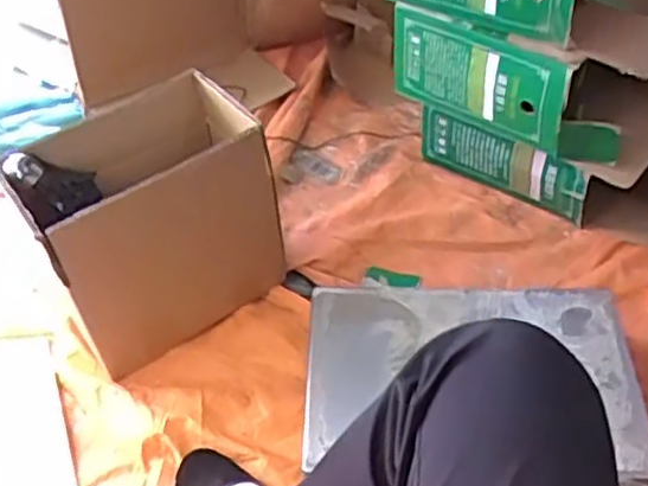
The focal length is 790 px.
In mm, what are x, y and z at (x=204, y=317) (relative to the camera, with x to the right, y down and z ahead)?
(-156, 97, 1021)

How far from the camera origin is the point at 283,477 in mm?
833

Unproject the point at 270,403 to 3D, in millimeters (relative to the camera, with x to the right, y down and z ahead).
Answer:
(-61, 184, 902)

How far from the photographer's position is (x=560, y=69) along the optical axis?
919 mm

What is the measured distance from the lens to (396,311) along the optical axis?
873mm

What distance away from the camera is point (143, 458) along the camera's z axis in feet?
2.855

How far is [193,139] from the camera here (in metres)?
0.964

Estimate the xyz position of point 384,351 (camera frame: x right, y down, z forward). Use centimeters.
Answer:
(6.4, 11.5, 83.7)

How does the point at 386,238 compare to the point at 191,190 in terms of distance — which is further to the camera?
the point at 386,238

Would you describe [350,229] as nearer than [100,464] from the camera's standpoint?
No

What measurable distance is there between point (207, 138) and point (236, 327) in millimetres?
239

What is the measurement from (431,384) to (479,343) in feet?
0.118

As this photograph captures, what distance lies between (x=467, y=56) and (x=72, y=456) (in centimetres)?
67.8

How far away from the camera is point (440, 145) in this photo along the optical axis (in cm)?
120.6

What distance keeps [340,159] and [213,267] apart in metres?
0.332

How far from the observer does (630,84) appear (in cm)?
98.3

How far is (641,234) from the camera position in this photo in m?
1.090

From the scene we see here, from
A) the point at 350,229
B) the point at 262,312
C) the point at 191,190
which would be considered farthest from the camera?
the point at 350,229

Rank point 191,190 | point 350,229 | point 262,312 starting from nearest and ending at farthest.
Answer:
1. point 191,190
2. point 262,312
3. point 350,229

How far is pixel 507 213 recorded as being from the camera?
112.2 cm

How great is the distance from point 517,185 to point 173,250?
0.517 metres

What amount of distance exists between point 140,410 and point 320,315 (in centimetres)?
23.7

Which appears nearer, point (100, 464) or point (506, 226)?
point (100, 464)
